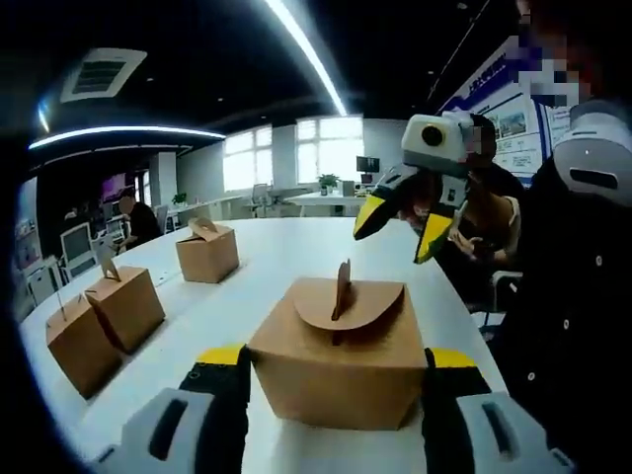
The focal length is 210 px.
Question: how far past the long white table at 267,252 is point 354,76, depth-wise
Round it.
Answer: 6 feet

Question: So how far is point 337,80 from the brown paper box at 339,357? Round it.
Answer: 13 feet

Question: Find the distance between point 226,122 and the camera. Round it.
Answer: 12 feet

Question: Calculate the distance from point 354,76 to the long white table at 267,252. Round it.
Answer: 12 feet

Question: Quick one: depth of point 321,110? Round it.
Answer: 13 feet

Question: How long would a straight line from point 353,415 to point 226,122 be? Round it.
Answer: 17 feet

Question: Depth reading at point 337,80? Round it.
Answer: 9 feet

